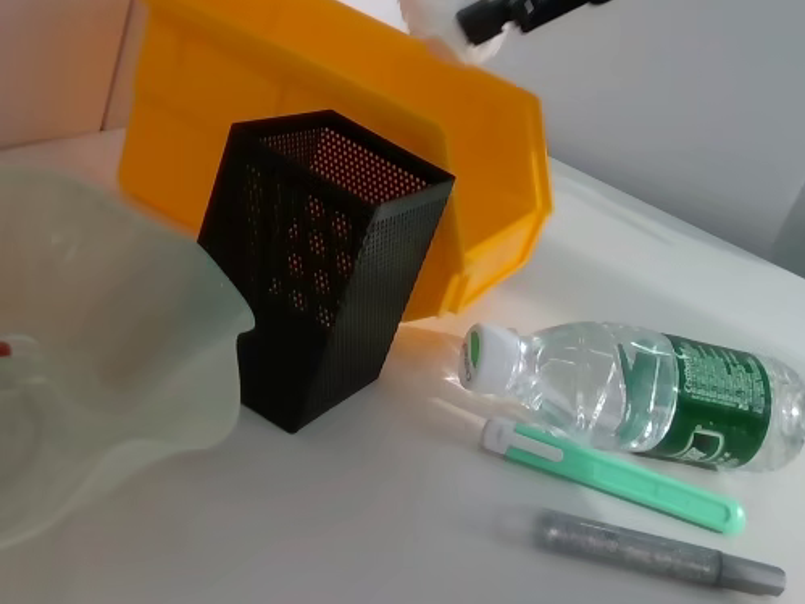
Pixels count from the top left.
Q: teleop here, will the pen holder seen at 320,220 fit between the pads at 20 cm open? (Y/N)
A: Y
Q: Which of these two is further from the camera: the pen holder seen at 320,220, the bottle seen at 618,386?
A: bottle
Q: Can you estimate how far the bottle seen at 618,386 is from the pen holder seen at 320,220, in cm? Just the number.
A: 16.6
